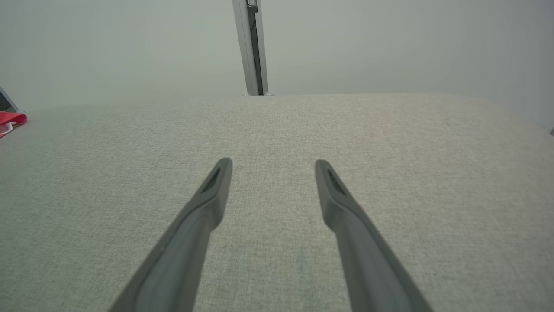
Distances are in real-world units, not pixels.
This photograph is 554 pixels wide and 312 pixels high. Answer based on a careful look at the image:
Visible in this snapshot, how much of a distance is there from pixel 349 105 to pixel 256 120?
14.9 cm

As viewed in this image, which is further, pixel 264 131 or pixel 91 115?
pixel 91 115

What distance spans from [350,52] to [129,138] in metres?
0.583

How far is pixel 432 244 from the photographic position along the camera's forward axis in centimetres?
15.2

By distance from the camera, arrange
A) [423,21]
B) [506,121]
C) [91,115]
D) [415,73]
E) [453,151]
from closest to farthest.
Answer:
[453,151] < [506,121] < [91,115] < [423,21] < [415,73]

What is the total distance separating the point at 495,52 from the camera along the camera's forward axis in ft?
1.789

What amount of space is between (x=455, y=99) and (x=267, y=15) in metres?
0.488

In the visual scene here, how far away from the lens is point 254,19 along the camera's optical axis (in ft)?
1.932

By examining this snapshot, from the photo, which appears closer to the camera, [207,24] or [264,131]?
[264,131]

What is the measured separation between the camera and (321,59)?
622mm

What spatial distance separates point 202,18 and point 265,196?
60.4 cm

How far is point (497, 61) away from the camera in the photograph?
55.8cm

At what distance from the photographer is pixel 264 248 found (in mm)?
157

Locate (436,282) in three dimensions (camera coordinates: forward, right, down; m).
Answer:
(0.133, 0.104, 0.084)

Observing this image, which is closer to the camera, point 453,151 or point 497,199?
point 497,199

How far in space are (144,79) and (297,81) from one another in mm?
516

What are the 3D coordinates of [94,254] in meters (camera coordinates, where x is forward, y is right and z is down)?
(0.163, -0.145, 0.080)

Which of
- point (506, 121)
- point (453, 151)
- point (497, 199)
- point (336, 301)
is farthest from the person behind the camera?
point (506, 121)

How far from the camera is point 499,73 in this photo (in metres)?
0.576

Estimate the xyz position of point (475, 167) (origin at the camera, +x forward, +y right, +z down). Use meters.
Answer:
(0.208, 0.201, 0.014)

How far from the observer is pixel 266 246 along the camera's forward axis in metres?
0.158

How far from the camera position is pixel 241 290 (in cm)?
13.8
